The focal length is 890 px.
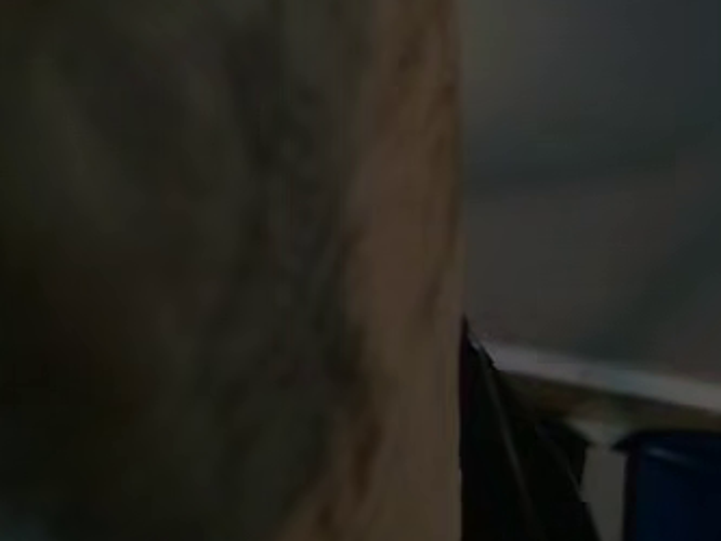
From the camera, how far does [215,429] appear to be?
0.071 m

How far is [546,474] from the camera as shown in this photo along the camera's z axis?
7.8cm

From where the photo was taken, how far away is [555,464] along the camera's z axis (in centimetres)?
7.9

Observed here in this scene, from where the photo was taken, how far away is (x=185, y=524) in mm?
69

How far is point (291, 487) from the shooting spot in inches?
2.73

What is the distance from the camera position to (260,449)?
0.070m
